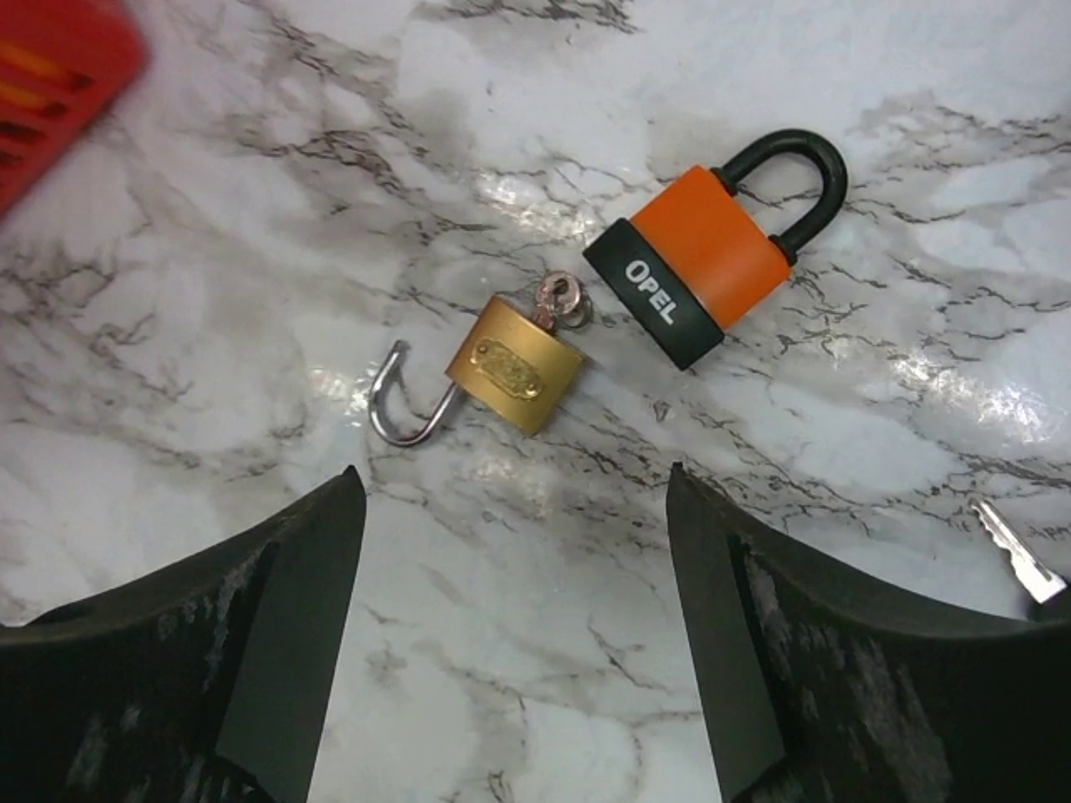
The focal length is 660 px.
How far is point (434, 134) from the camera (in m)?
0.219
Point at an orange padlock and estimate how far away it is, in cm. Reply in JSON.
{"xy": [690, 263], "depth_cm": 18.1}
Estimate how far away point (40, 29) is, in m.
0.201
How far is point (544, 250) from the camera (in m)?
0.214
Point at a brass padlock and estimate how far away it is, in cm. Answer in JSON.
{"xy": [511, 363], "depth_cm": 20.8}
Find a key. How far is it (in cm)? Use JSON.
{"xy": [1043, 584], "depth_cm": 18.5}
